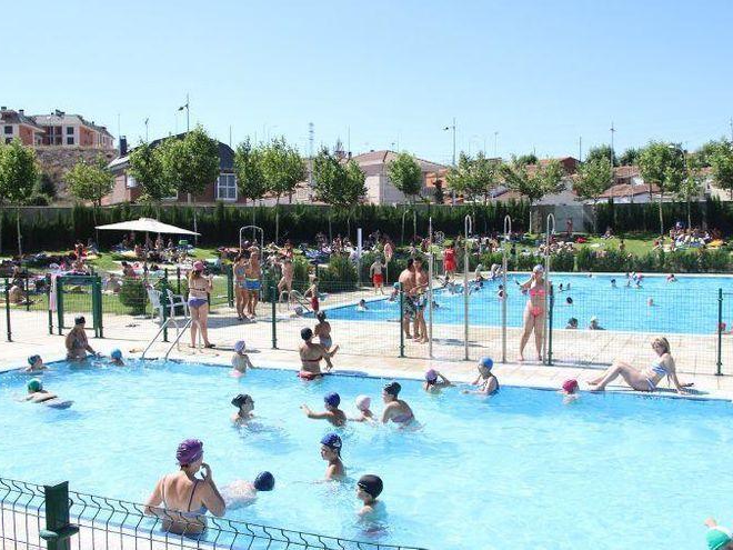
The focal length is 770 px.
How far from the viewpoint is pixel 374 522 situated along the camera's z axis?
8.03m

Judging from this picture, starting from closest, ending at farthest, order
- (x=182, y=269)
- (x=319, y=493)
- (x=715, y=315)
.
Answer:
(x=319, y=493) < (x=715, y=315) < (x=182, y=269)

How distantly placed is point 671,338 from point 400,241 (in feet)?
116

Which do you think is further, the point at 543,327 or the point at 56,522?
the point at 543,327

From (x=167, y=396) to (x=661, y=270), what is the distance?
2688 cm

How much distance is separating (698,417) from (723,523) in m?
2.98

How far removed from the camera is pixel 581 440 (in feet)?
34.7

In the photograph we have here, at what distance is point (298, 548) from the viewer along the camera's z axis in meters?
7.16

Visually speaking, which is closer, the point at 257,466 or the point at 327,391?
the point at 257,466

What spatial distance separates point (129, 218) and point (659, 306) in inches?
1143

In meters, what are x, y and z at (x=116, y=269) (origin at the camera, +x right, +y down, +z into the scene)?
(-10.67, -0.24, 33.07)

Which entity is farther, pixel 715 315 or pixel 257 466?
pixel 715 315

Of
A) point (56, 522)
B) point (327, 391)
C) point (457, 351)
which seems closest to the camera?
point (56, 522)

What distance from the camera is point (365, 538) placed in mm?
7792

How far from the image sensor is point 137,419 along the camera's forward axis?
1201 cm

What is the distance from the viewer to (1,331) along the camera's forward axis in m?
17.6

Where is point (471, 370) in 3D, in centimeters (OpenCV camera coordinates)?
(181, 164, 1318)

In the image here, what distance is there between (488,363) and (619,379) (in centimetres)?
216

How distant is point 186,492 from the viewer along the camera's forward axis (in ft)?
23.1

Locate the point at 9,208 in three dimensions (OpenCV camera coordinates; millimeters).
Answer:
(-19592, -3660, 42746)

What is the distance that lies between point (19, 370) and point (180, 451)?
323 inches

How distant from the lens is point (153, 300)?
17695 millimetres

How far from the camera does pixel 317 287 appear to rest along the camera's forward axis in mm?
23203
